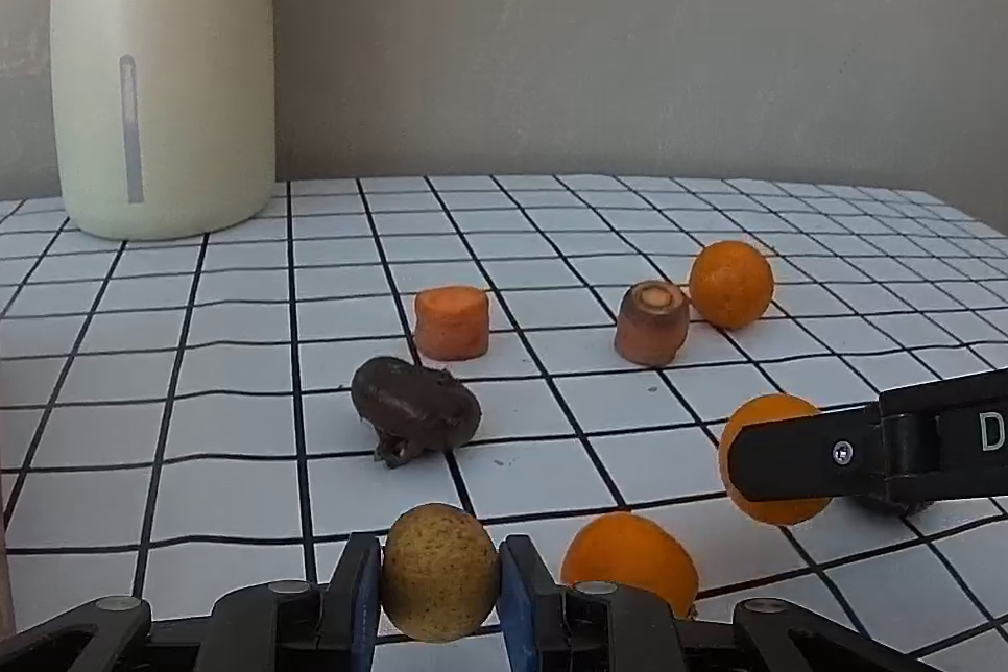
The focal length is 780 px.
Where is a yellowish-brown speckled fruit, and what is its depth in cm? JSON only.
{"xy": [438, 584], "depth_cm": 13.5}
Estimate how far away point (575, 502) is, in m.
0.232
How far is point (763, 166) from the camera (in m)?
0.603
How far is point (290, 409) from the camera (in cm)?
27.0
